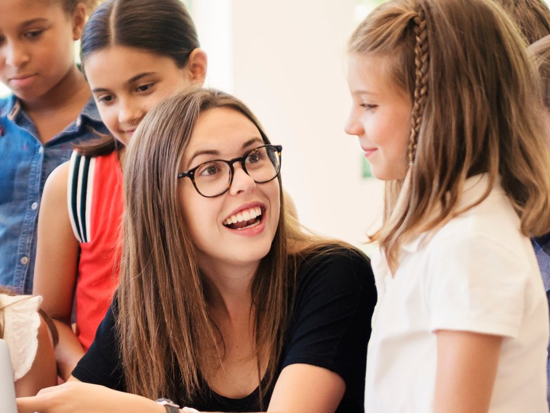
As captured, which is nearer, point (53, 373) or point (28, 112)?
point (53, 373)

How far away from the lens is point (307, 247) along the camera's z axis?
6.15 ft

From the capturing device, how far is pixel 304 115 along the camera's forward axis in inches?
210

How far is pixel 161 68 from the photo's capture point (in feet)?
7.64

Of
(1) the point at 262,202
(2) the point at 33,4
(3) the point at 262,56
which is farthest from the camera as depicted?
(3) the point at 262,56

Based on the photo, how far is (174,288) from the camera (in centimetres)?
180

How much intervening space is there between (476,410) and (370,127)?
0.36 meters

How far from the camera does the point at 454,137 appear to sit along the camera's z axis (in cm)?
151

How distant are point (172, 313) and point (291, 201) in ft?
0.85

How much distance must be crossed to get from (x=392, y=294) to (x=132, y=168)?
1.66ft

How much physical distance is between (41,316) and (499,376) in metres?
0.95

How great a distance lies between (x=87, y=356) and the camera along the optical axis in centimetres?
188

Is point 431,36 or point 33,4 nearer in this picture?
point 431,36

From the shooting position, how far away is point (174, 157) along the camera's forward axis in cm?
182

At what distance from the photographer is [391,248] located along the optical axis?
5.10 ft

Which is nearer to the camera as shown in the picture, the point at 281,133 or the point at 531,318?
the point at 531,318

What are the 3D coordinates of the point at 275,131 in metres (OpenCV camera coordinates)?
(0.00, -0.31, 5.32)

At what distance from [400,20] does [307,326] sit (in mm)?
446

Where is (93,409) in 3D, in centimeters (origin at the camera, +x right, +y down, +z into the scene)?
(-22, 25, 154)

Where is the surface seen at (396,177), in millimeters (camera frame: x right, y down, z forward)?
(144, -35, 1577)

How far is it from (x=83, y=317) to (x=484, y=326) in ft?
3.82

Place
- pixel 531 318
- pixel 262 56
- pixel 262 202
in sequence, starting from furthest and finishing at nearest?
1. pixel 262 56
2. pixel 262 202
3. pixel 531 318

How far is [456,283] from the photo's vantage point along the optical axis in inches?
56.1
